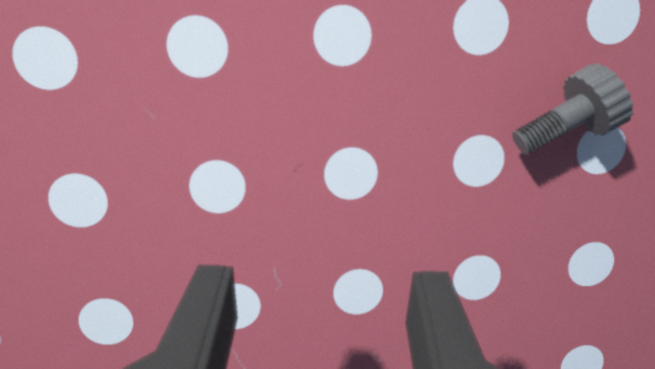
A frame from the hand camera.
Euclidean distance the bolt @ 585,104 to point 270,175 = 90 millimetres
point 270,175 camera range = 144 millimetres
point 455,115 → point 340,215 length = 46 millimetres
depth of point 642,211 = 161 millimetres
